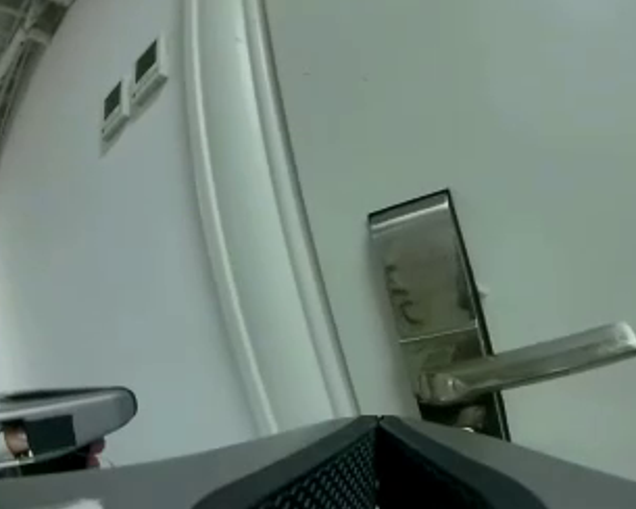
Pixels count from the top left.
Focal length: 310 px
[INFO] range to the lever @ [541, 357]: 146 millimeters
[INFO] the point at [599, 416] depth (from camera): 158 millimeters
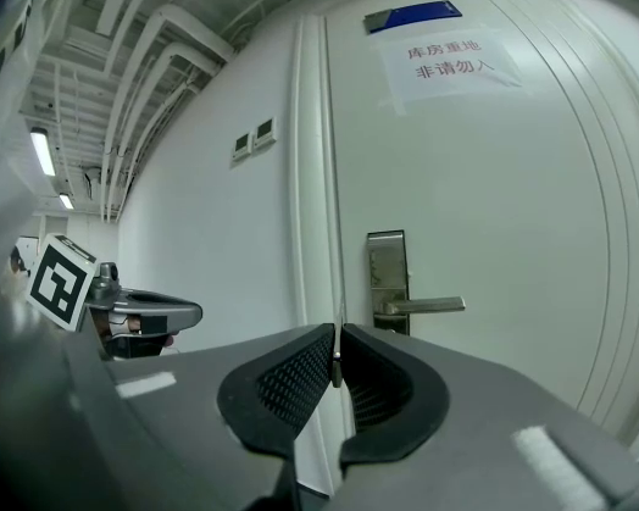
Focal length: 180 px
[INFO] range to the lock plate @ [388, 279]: 315 millimeters
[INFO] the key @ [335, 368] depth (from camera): 106 millimeters
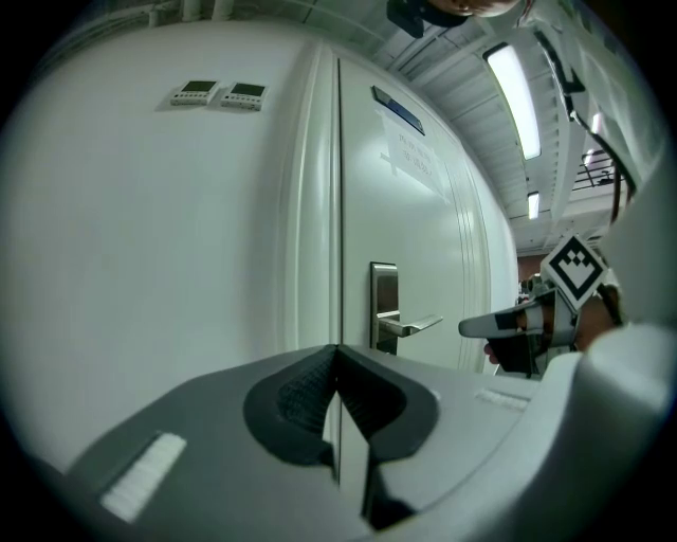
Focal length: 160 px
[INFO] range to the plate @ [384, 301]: 300 millimeters
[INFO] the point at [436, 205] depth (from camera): 459 millimeters
